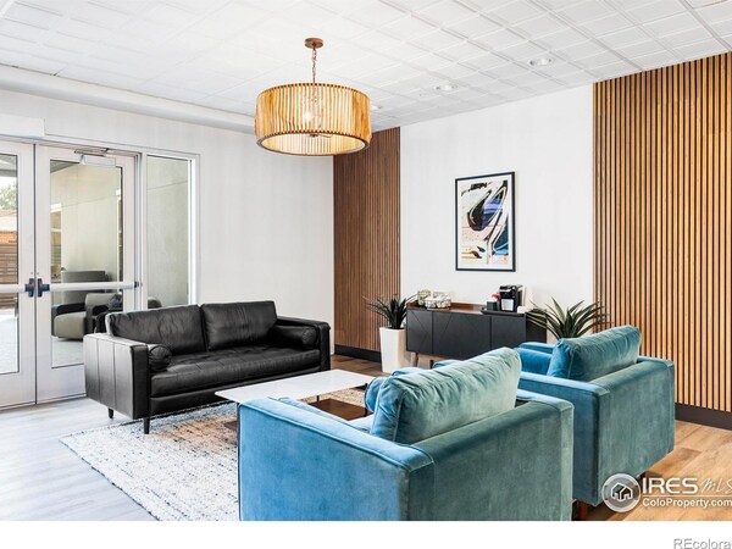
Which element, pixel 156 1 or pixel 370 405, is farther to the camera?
pixel 156 1

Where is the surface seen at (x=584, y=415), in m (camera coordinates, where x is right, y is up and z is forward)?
(0.98, -0.63, 2.49)

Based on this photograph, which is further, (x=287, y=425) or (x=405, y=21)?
(x=405, y=21)

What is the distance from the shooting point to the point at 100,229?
5166 mm

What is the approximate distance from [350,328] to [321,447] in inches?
197

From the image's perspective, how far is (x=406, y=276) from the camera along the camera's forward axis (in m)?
6.25

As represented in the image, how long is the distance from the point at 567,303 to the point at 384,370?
6.90 ft

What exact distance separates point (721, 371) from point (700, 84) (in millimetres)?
2130

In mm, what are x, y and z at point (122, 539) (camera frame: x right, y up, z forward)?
(-652, -711, 1473)

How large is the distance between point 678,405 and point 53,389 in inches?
205

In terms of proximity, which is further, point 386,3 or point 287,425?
point 386,3

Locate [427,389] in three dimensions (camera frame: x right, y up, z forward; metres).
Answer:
(0.21, -0.39, 1.86)

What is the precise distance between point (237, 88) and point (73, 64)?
1.27m

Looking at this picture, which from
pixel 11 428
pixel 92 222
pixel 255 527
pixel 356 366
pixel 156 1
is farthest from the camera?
pixel 356 366

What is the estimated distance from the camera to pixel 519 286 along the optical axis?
201 inches

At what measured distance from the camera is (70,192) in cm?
496

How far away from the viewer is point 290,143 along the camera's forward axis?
3.73 m

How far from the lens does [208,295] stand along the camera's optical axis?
5825 millimetres

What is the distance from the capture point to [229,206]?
599cm

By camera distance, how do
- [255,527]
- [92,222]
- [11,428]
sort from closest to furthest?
[255,527], [11,428], [92,222]

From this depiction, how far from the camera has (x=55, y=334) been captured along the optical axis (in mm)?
4870

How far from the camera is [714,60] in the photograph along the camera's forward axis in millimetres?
4054

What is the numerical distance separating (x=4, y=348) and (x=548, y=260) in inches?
188
